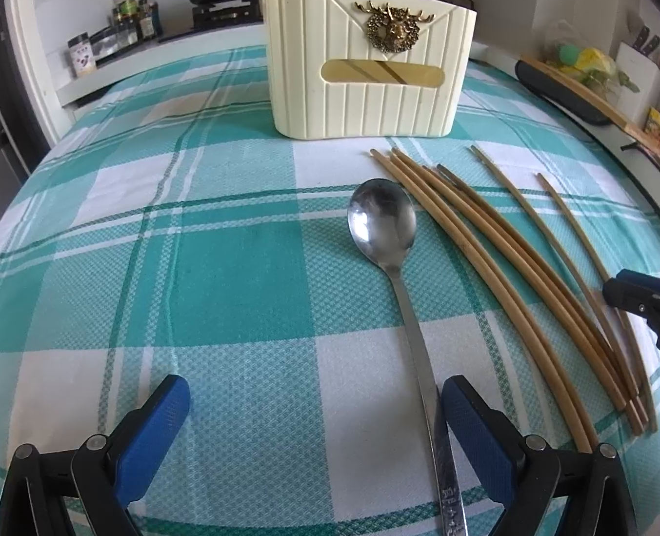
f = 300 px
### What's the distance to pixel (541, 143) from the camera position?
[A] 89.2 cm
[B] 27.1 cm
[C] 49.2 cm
B

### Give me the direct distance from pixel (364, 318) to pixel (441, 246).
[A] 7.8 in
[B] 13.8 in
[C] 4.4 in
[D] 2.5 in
D

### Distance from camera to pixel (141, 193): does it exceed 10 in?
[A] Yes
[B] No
B

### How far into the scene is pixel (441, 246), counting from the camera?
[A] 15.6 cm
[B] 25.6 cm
A

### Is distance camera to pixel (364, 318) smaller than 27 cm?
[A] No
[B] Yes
B

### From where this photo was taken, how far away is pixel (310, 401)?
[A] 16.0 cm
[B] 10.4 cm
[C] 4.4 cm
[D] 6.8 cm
B

